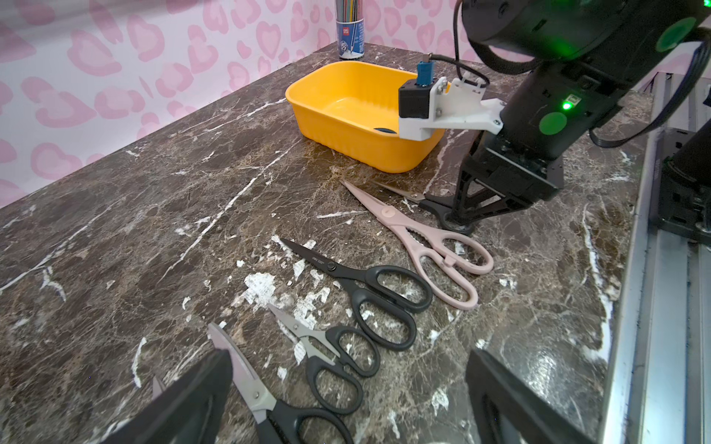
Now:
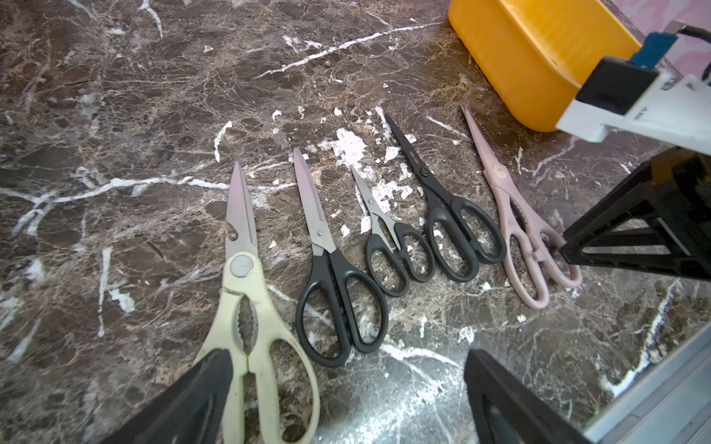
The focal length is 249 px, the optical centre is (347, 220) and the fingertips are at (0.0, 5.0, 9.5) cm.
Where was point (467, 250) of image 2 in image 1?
[398, 313]
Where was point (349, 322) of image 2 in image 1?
out of view
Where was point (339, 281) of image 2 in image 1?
[291, 438]
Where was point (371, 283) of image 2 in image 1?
[324, 415]
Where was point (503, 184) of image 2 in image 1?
[394, 220]
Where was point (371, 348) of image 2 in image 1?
out of view
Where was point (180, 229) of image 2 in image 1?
out of view
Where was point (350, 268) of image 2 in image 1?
[298, 413]
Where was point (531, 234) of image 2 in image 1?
[435, 246]
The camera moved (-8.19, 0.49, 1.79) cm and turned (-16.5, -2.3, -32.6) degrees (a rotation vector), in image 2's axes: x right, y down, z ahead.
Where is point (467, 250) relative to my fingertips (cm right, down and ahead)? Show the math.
In image 1: (398, 313)
Lens distortion: small
Without the rotation = (398, 313) rotated by (16.5, 2.3, 32.6) degrees = (369, 255)
Parallax in x = 369 - 467 = -98 px
Pixels from centre = 369 - 347 = 22 px
Depth = (focal length · move right - pixels from centre · move ahead) / parallax = (249 · (-8.19) - 22 · 1.79) / (-98) = (-2039.31 - 39.38) / (-98) = -2078.69 / (-98) = 21.2 cm
Right of the camera ≈ 10.2 cm
Down from the camera ≈ 2.3 cm
Offset = (right, down, depth) - fingertips = (10.2, 2.3, 21.2) - (0.0, 5.0, 9.5) = (10.2, -2.7, 11.7) cm
Is that point where the fingertips would close? no
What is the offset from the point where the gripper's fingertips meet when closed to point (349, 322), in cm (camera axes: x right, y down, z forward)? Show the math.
In image 1: out of view, so can't triangulate
Estimated depth ≈ 17.7 cm
Right of the camera ≈ 0.1 cm
Down from the camera ≈ 6.8 cm
Offset = (right, down, depth) - fingertips = (0.1, 6.8, 17.7) - (0.0, 5.0, 9.5) = (0.1, 1.8, 8.2) cm
Is that point where the fingertips would close? no
